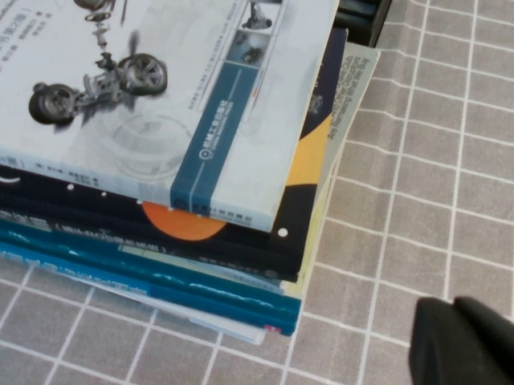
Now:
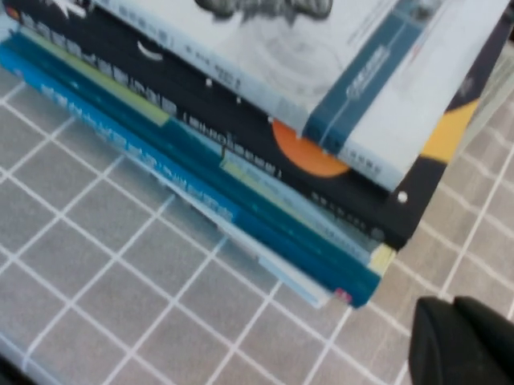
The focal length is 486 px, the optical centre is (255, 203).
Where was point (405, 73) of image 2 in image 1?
[250, 116]
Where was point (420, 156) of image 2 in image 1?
[287, 188]
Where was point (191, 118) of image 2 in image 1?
[64, 227]
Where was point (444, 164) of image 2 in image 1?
[314, 187]
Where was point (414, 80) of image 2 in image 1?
[260, 120]
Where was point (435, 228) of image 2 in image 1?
[352, 221]
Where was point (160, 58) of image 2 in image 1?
[17, 179]
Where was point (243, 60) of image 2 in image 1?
[93, 159]
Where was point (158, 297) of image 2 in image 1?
[110, 384]
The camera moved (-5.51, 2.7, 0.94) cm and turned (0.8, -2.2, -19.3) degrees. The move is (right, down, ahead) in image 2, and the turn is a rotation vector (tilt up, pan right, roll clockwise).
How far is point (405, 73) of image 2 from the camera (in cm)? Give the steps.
Same point in image 1: (250, 116)
Lens distortion: small
Without the rotation = (250, 116) rotated by (-0.8, 2.2, 19.3) degrees = (296, 129)
Disparity in x = 296 - 405 = -109 px
Pixels from centre = 296 - 255 = 41 px
Depth = (focal length * move right - pixels from centre * move ahead) / disparity = (486 * (-5.51) - 41 * 0.94) / (-109) = (-2677.86 - 38.54) / (-109) = -2716.4 / (-109) = 24.9 cm
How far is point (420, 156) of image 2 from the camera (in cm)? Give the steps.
Same point in image 1: (287, 188)
Lens distortion: small
Without the rotation = (287, 188) rotated by (-0.8, 2.2, 19.3) degrees = (307, 209)
Disparity in x = 307 - 420 = -113 px
Pixels from centre = 307 - 255 = 52 px
Depth = (focal length * move right - pixels from centre * move ahead) / disparity = (486 * (-5.51) - 52 * 0.94) / (-113) = (-2677.86 - 48.88) / (-113) = -2726.74 / (-113) = 24.1 cm
